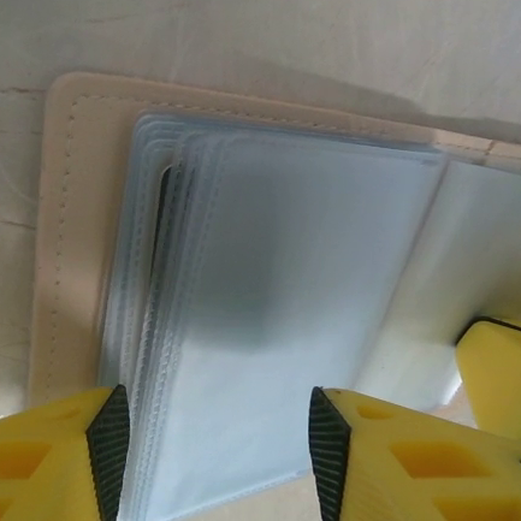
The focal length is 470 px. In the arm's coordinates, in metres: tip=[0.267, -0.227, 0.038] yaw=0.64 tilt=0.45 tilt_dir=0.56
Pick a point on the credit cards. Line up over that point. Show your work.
Credit cards: pixel (159, 214)
Going straight down, the gripper lands at: (191, 368)
Error right in the image ~ -0.004 m
Error up in the image ~ 0.037 m
Image right, in the arm's axes = (cos(yaw), sin(yaw)) = (cos(0.64), sin(0.64)) = (0.802, 0.597)
Image up, in the arm's axes = (-sin(yaw), cos(yaw)) = (-0.597, 0.802)
Move = error right * image right + error up * image up = -0.004 * (0.802, 0.597) + 0.037 * (-0.597, 0.802) = (-0.025, 0.027) m
Target = tip + move = (0.267, -0.227) + (-0.025, 0.027) = (0.242, -0.200) m
Length of the move = sqrt((-0.025)**2 + 0.027**2) = 0.037 m
Lined up to begin with (within 0.02 m)? 0.037 >= 0.02, so no
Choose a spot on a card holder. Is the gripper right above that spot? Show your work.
Card holder: pixel (73, 258)
Going straight down, the gripper lands at: (191, 368)
Error right in the image ~ -0.019 m
Error up in the image ~ 0.029 m
Image right, in the arm's axes = (cos(yaw), sin(yaw)) = (cos(0.64), sin(0.64)) = (0.802, 0.597)
Image up, in the arm's axes = (-sin(yaw), cos(yaw)) = (-0.597, 0.802)
Move = error right * image right + error up * image up = -0.019 * (0.802, 0.597) + 0.029 * (-0.597, 0.802) = (-0.033, 0.012) m
Target = tip + move = (0.267, -0.227) + (-0.033, 0.012) = (0.234, -0.215) m
Length of the move = sqrt((-0.033)**2 + 0.012**2) = 0.035 m
Lined up (within 0.02 m)? 0.035 >= 0.02, so no
